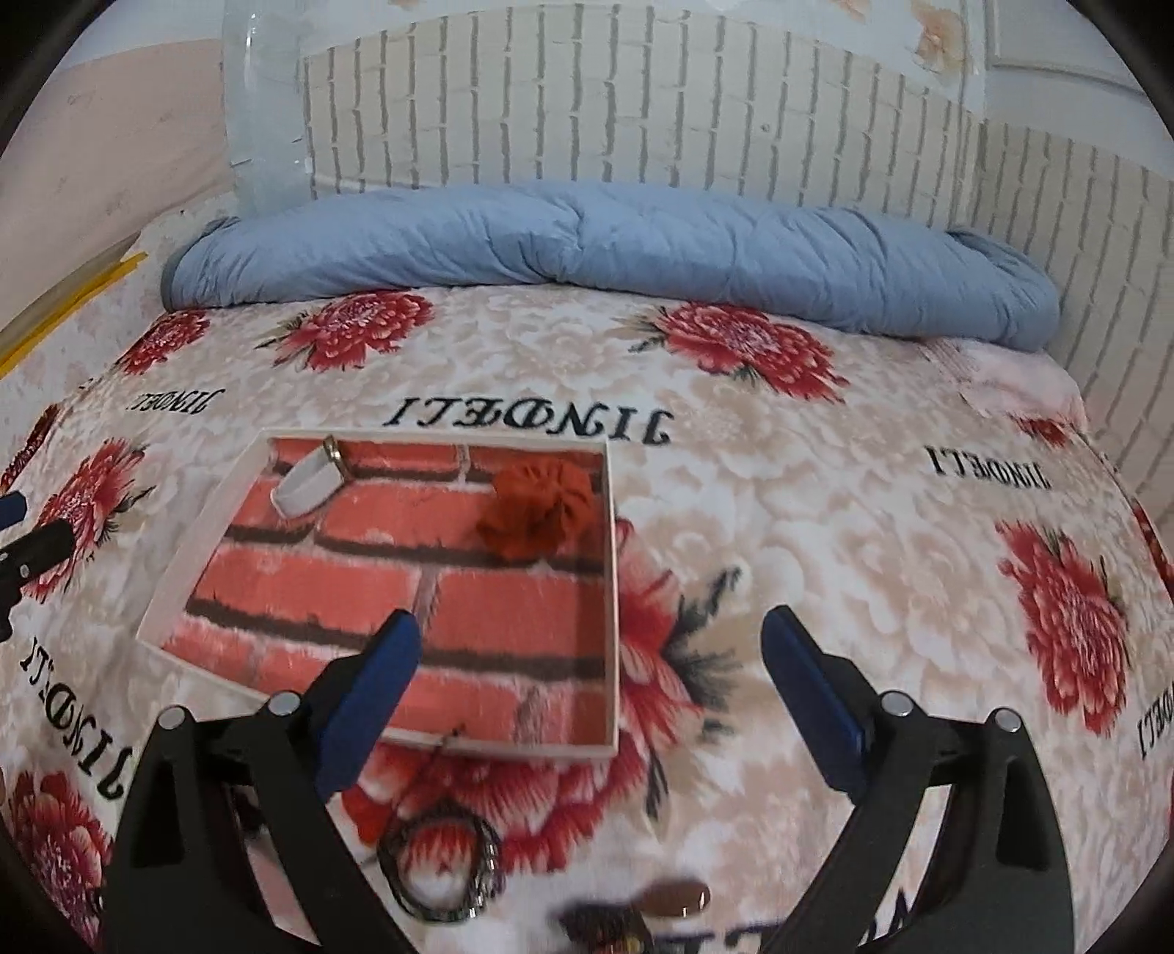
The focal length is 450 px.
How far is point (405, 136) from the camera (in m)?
0.817
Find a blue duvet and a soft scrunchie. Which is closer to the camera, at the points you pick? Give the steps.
Blue duvet: pixel (845, 269), depth ≈ 59.9 cm
Soft scrunchie: pixel (540, 508), depth ≈ 27.6 cm
Compare the depths: 27.6 < 59.9
Answer: soft scrunchie
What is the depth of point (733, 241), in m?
0.628
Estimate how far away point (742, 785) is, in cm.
20.1
